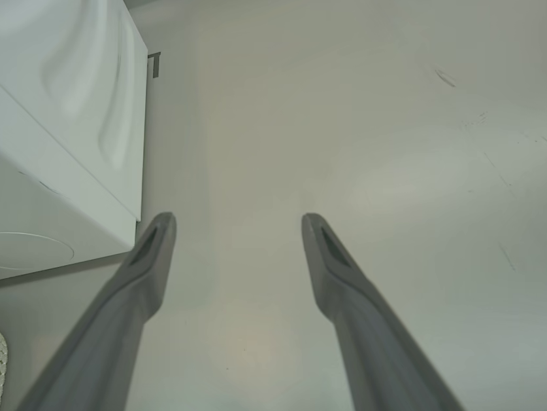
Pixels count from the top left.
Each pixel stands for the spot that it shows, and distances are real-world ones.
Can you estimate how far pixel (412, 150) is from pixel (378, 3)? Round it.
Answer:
Approximately 38 centimeters.
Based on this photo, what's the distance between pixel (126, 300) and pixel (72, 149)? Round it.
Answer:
Approximately 29 centimeters.
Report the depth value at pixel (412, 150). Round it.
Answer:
Approximately 44 centimeters.
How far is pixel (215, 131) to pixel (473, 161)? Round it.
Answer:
Approximately 35 centimeters.
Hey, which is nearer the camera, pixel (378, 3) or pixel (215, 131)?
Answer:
Pixel (215, 131).
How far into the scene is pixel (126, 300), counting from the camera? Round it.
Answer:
Approximately 7 centimeters.
